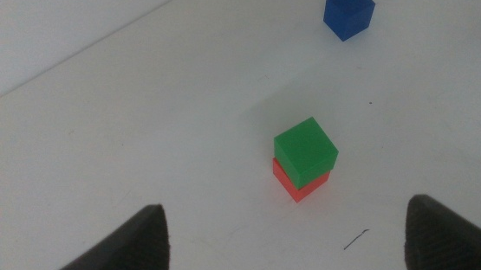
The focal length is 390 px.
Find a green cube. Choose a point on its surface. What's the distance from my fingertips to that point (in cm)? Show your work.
Where the fingertips would meet: at (290, 232), depth ≈ 11.9 cm
Green cube: at (305, 151), depth ≈ 40.0 cm
Forward = object depth − fingertip depth = 40.0 − 11.9 = 28.1 cm
Right of the fingertips ≈ 2.5 cm
Down from the fingertips ≈ -1.0 cm
Total distance = √(forward² + right² + down²) = √(28.1² + 2.5² + (-1.0)²) = 28.2 cm
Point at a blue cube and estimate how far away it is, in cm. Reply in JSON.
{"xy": [349, 5], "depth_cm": 56.6}
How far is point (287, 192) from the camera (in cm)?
49.4
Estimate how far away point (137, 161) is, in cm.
52.3
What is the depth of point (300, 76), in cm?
58.7
